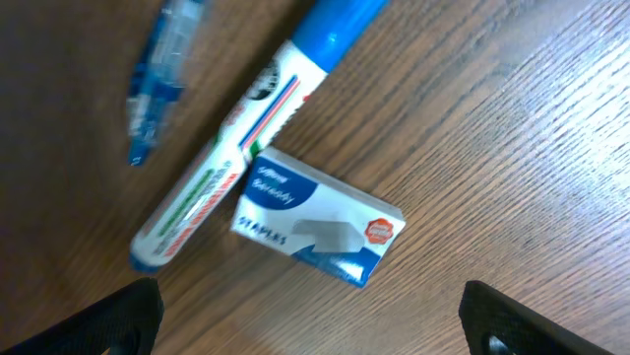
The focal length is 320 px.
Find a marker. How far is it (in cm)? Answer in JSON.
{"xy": [338, 20], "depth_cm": 8.5}
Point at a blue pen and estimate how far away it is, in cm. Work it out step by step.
Position in the image: (156, 88)
Opposite edges: (134, 74), (182, 86)
Apparent size = √((182 - 134)² + (86 - 74)²) = 49 px
Real size ≈ 1.7 cm
Depth = focal length · real size / apparent size = 320 · 1.7 / 49 = 11.1 cm
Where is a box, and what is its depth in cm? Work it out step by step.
Position in the image: (305, 215)
Opposite edges: (246, 186), (384, 253)
Apparent size = √((384 - 246)² + (253 - 186)²) = 153 px
Real size ≈ 5.1 cm
Depth = focal length · real size / apparent size = 320 · 5.1 / 153 = 10.7 cm
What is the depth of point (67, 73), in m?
0.112
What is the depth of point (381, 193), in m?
0.115
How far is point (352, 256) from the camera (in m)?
0.107
